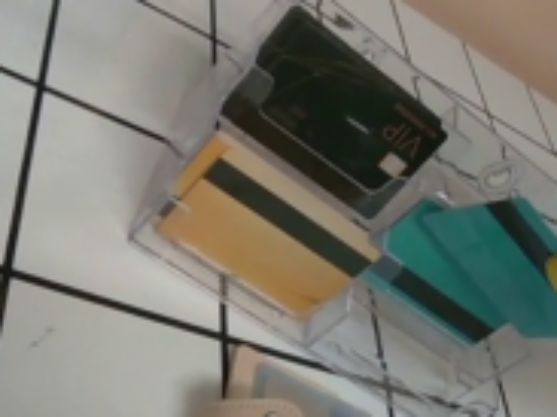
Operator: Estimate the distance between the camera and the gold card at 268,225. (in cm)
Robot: 30.7
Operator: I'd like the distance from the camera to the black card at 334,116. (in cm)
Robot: 31.6
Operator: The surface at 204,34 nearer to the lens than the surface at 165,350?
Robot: No.
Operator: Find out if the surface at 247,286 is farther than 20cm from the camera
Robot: Yes.
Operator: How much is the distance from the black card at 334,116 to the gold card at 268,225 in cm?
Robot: 5.6
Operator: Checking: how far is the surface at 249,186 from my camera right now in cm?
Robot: 29.6
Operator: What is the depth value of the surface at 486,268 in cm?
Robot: 33.2
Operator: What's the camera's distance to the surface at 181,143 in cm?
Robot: 33.5
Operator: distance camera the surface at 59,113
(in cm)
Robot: 31.1
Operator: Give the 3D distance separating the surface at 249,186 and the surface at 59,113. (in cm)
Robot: 9.4
